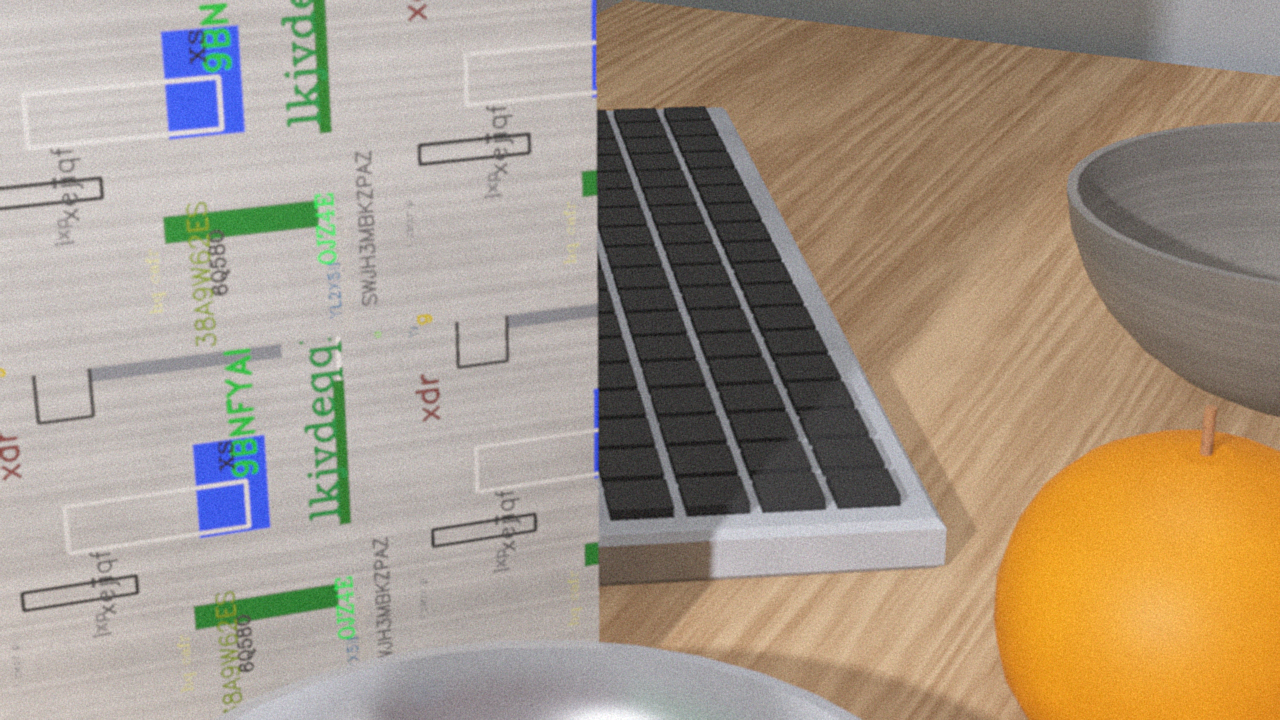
The spot at (297, 279) appears at a camera distance of 18.4 in.
The spot at (502, 222) appears at a camera distance of 18.8 in.
The spot at (487, 201) appears at a camera distance of 18.7 in.
The spot at (1269, 119) appears at a camera distance of 37.4 in.
The spot at (270, 550) appears at a camera distance of 19.2 in.
The spot at (776, 430) appears at a camera distance of 24.9 in.
